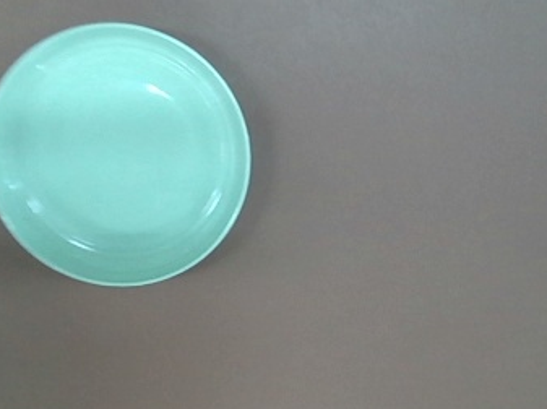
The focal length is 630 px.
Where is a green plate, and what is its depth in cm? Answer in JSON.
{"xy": [116, 148], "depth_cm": 48.7}
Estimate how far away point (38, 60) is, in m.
0.45
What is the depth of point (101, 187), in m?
0.49
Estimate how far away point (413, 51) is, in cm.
47.8
